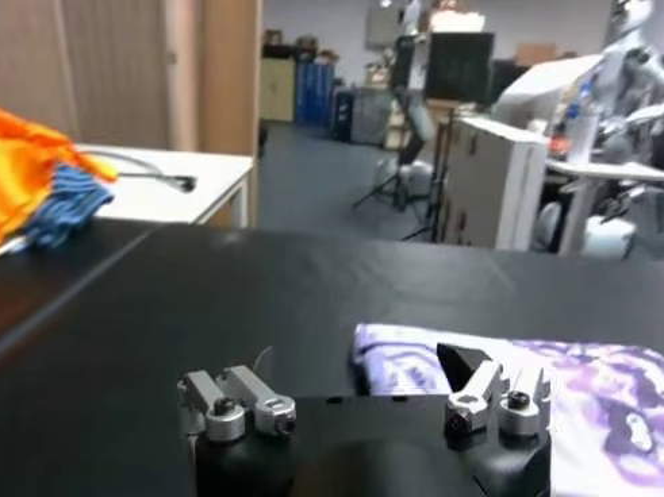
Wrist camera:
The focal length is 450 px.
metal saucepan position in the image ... not in view
